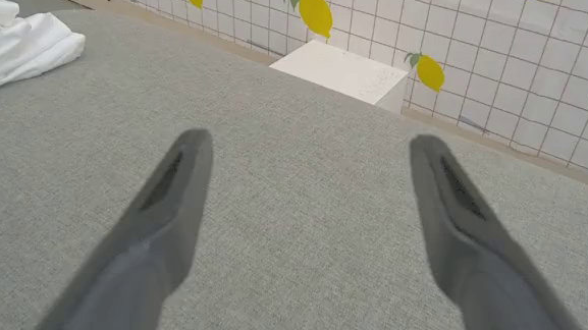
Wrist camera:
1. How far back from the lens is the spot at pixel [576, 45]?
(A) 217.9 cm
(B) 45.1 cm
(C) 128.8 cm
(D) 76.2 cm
D
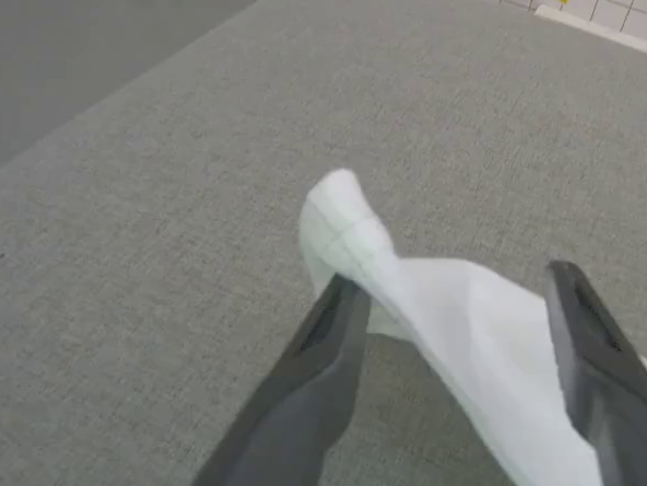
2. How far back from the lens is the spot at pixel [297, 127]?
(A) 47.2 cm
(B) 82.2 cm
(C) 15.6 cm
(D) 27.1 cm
D
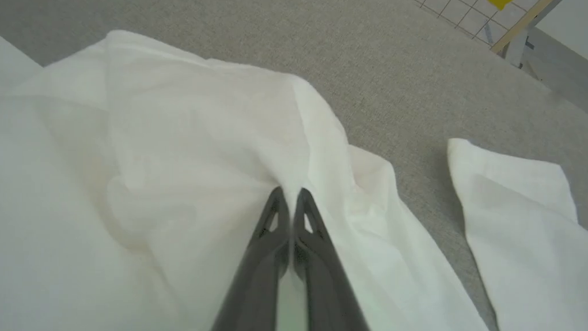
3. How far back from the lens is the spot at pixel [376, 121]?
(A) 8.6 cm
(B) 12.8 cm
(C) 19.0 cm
C
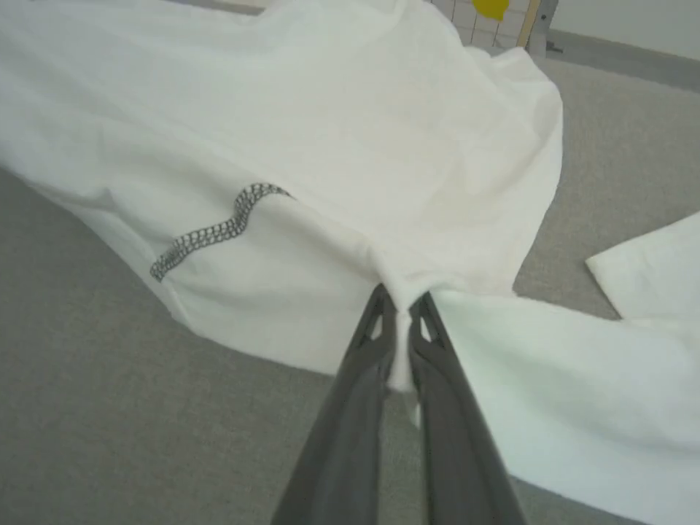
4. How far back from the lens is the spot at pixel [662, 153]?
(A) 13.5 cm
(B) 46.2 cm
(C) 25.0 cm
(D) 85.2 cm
C
